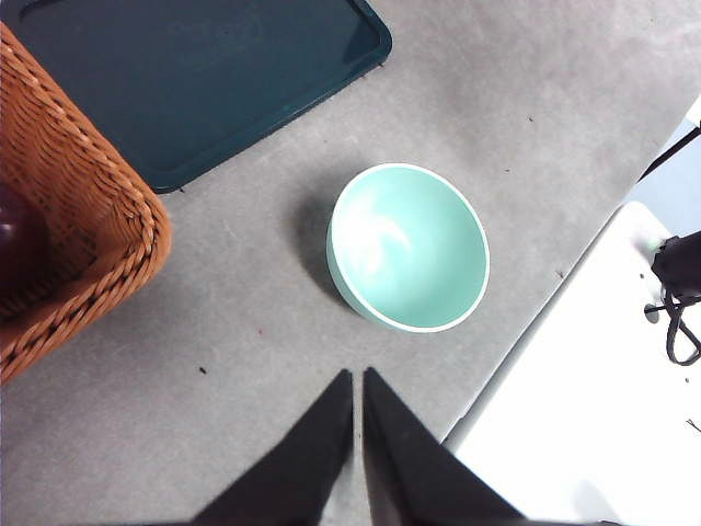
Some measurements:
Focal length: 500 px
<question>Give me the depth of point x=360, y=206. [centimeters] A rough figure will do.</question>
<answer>38 cm</answer>
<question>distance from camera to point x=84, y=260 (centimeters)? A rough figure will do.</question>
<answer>29 cm</answer>
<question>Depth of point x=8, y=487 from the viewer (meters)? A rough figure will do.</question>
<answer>0.26 m</answer>
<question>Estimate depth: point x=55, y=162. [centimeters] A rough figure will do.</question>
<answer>28 cm</answer>
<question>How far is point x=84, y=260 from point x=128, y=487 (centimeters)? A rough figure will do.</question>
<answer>13 cm</answer>
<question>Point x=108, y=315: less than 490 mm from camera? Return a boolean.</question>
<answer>True</answer>
